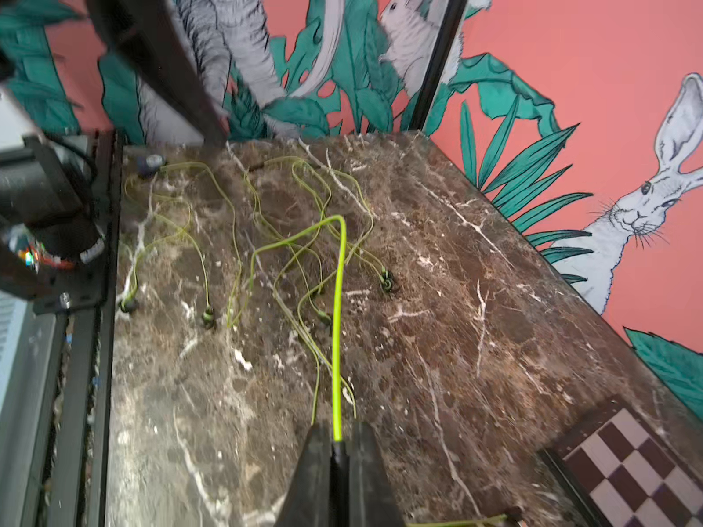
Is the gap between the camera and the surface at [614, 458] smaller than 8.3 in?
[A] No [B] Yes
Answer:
[A] No
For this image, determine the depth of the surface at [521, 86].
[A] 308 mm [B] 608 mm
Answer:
[B] 608 mm
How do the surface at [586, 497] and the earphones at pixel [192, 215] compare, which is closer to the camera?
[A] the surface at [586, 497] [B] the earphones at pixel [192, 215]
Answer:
[A] the surface at [586, 497]
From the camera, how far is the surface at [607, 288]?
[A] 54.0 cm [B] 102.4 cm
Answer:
[A] 54.0 cm
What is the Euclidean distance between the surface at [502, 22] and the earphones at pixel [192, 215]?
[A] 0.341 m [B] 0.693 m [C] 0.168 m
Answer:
[B] 0.693 m
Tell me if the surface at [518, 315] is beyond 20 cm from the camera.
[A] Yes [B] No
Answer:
[A] Yes
